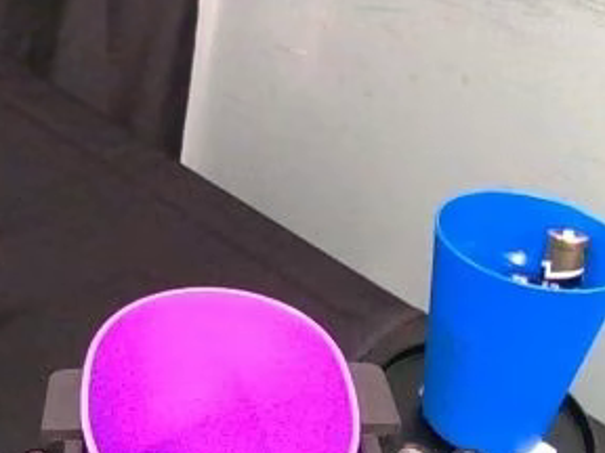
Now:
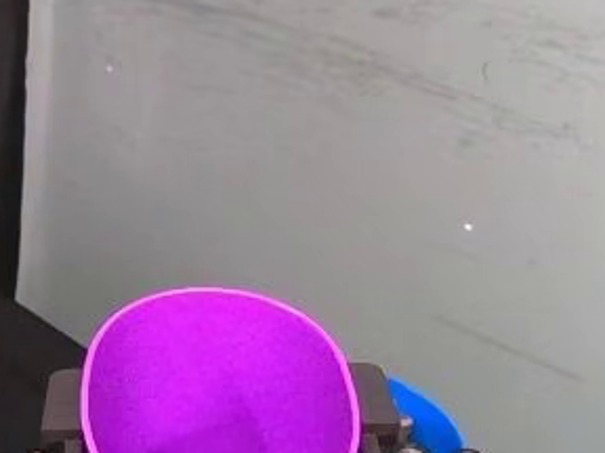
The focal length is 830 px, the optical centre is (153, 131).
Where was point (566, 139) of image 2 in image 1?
out of view
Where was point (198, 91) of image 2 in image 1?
[366, 11]
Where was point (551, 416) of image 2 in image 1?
out of view
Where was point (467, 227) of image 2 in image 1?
out of view
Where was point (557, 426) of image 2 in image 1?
out of view
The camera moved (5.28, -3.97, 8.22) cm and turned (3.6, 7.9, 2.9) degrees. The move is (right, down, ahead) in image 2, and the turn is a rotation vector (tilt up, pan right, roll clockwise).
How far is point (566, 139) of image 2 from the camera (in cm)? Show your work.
In image 1: out of view, so can't triangulate
Depth ≈ 59.3 cm
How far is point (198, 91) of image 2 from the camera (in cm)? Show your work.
In image 1: (366, 11)
Lens distortion: small
Without the rotation = (366, 11) rotated by (-3.6, -7.9, -2.9) degrees = (242, 59)
Shift in x = 242 − 198 = 44 px
Pixels from centre = 242 − 153 = 89 px
Depth = (focal length × move right − pixels from centre × move ahead) / shift = (830 × 5.28 − 89 × 8.22) / 44 = (4382.4 − 731.58) / 44 = 3650.82 / 44 = 83.0 cm
